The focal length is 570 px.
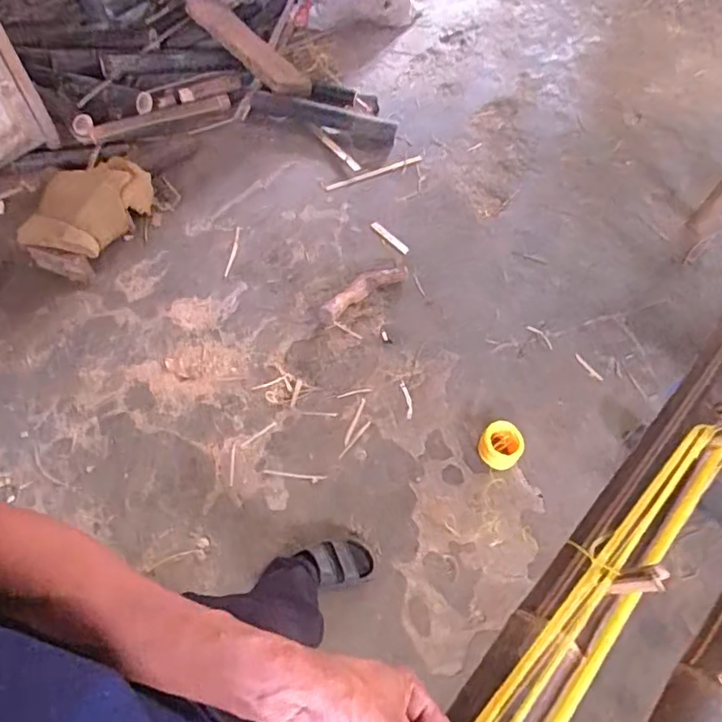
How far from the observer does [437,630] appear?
119.1cm

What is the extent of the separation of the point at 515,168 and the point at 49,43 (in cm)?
177.4

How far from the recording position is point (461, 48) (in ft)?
6.822

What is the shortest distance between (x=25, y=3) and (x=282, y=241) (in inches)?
54.98

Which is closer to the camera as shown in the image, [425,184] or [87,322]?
[87,322]

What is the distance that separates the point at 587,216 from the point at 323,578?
1.316 m

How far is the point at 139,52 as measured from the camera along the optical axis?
192.5cm

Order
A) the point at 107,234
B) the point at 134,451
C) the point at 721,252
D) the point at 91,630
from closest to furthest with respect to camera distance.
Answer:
the point at 91,630 → the point at 134,451 → the point at 107,234 → the point at 721,252

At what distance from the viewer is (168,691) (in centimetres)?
35.9

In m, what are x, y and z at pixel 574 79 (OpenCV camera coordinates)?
(0.772, -1.019, 2.058)

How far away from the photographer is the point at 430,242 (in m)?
1.683

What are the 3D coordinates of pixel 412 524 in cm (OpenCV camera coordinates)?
(11.9, 37.6, 130.9)

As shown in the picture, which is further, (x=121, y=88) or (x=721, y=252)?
(x=121, y=88)

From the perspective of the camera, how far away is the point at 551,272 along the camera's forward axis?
164.7 centimetres

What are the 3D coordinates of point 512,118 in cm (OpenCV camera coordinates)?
(51.2, -81.9, 191.8)

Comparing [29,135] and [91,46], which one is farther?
[91,46]

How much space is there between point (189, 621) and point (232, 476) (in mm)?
1031

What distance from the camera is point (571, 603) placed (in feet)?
1.361

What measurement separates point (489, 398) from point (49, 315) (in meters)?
1.230

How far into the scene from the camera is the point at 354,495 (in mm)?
1336

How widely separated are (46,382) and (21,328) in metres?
0.234

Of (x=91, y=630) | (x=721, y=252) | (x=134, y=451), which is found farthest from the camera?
(x=721, y=252)

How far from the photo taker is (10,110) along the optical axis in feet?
5.770
